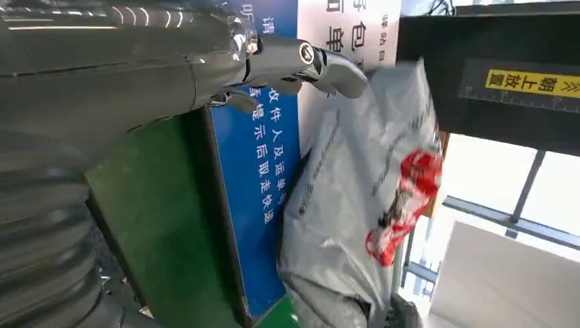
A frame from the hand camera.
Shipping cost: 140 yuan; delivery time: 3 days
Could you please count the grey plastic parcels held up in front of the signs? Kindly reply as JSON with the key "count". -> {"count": 1}
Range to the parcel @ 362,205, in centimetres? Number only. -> 25.8
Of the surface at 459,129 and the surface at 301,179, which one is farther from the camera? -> surface at 459,129
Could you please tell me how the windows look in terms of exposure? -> Very bright and overexposed
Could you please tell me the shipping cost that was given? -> 140 yuan
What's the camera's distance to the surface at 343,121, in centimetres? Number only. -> 26.2
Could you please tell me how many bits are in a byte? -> Eight bits
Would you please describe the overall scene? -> A dark robotic hand and arm reach in from the left towards a grey plastic package with a red and white marking. Behind it are blue and white panels with Chinese writing, along with a green surface. Bright windows are visible on the right, and the view appears turned on its side.
